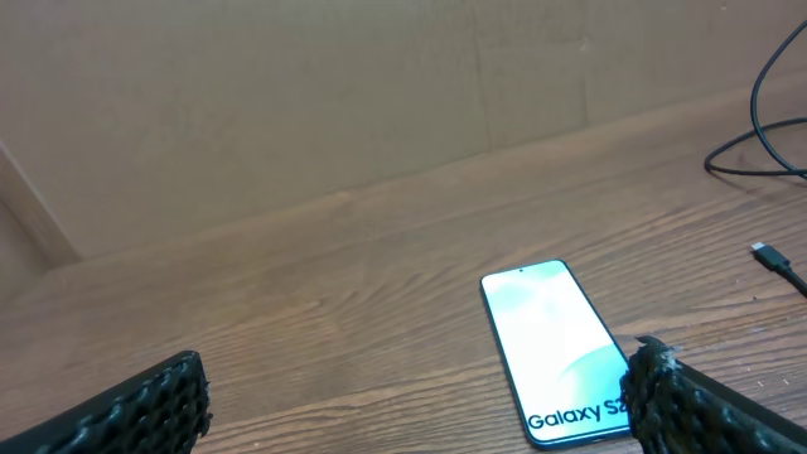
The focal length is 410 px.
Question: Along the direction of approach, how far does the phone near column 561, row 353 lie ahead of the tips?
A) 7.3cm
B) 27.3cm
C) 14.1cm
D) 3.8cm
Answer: C

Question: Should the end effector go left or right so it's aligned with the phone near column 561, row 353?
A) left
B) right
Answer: B

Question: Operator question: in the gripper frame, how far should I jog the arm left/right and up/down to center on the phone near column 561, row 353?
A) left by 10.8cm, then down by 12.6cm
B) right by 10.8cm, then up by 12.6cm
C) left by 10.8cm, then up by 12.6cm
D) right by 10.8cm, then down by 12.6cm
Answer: D

